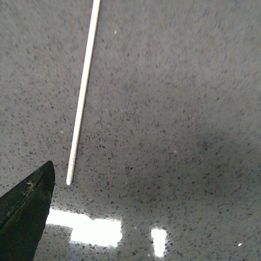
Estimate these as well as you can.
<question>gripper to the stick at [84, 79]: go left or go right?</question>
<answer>left</answer>
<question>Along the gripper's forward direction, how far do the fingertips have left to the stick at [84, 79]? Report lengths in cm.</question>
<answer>approx. 15.1 cm</answer>
